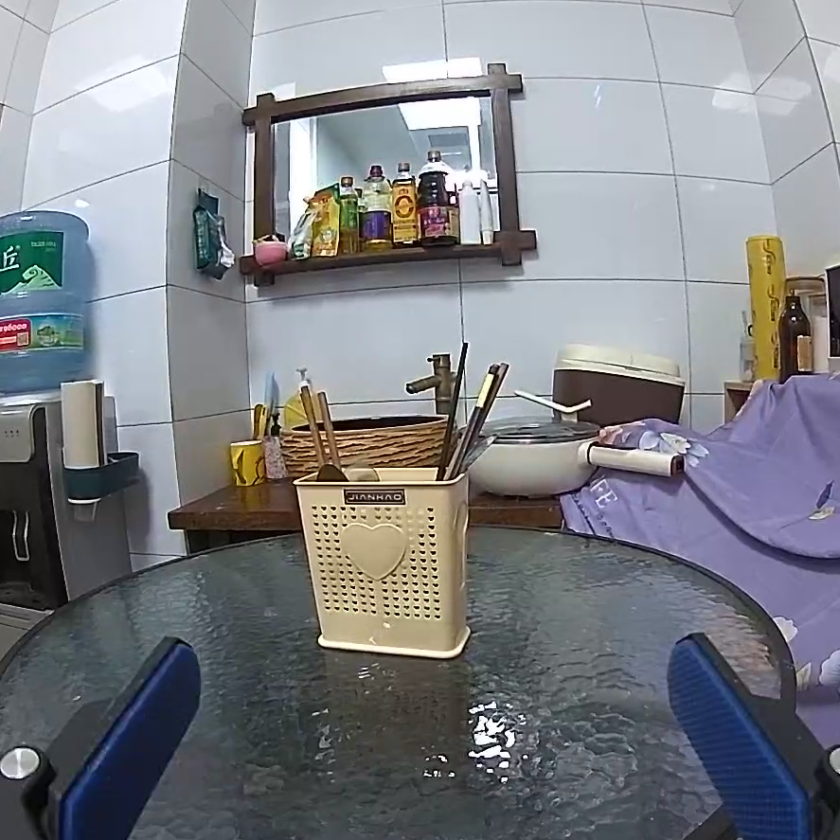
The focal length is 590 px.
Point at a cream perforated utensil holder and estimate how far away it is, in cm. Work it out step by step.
Location: (386, 547)
Edge pixels: (308, 563), (465, 562)
Size in pixels = √((465 - 308)² + (563 - 562)²) = 157 px
Actual size ≈ 13.9 cm
Depth = focal length × actual size / size in pixels = 590 × 13.9 / 157 = 52.2 cm
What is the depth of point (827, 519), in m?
0.737
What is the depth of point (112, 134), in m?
1.095
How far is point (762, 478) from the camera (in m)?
0.922
